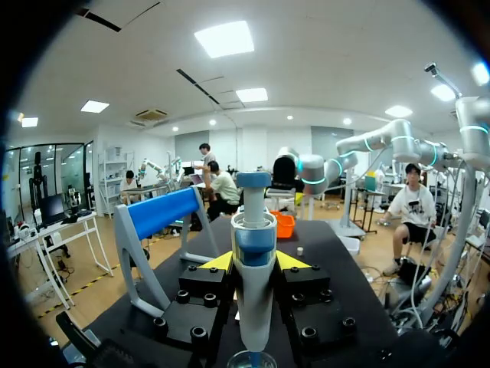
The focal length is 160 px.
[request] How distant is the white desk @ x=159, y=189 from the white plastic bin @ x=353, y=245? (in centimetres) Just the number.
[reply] 373
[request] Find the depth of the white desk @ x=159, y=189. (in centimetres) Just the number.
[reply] 324
